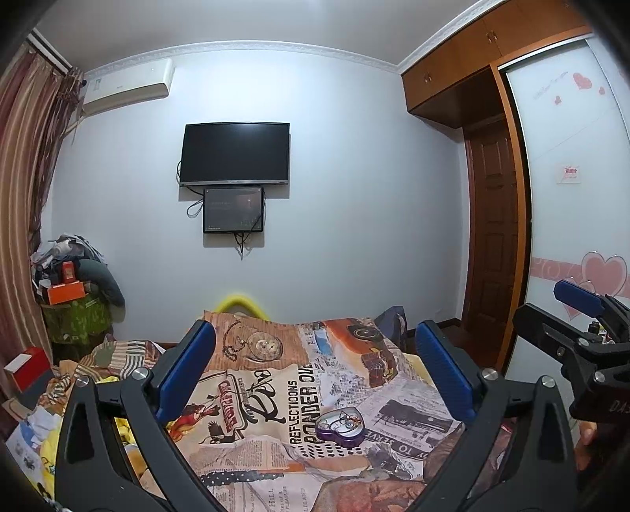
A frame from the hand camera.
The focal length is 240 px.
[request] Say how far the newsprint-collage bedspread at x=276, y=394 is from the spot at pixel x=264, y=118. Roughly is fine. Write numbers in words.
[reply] five feet
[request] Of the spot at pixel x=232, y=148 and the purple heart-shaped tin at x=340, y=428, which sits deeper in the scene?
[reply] the spot at pixel x=232, y=148
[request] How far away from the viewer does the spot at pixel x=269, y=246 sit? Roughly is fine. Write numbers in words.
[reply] five feet
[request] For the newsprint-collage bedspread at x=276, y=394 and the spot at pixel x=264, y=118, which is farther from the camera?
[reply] the spot at pixel x=264, y=118
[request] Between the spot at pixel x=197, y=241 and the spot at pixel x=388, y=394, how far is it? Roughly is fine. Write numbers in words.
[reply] five feet
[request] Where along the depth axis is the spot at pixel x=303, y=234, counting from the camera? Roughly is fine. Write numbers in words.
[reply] five feet
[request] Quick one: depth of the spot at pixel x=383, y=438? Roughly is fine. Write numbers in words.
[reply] one foot
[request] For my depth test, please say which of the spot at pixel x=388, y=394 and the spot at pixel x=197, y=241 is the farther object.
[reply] the spot at pixel x=197, y=241
